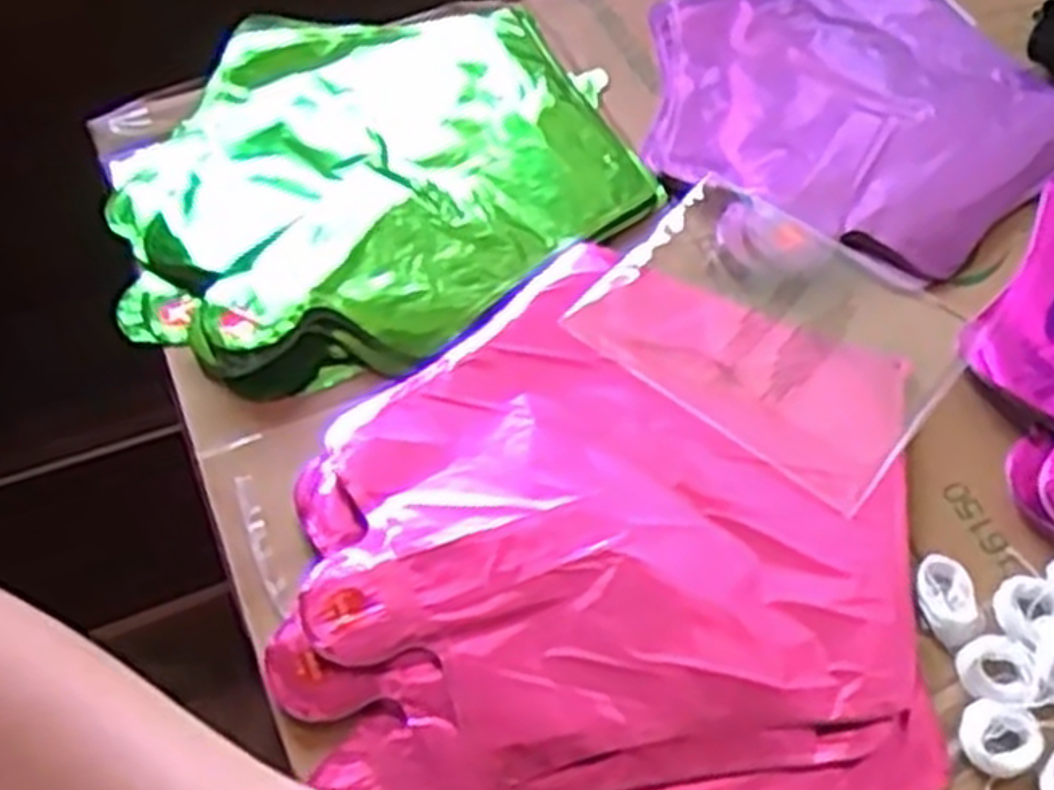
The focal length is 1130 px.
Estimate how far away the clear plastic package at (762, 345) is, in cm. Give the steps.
Edges: (638, 245), (919, 428)
True span: about 15.1 cm
Span in pixels = sqrt((919 - 638)^2 + (428 - 245)^2) = 335 px
Depth = focal length * true span / span in pixels = 1130 * 15.1 / 335 = 50.9 cm
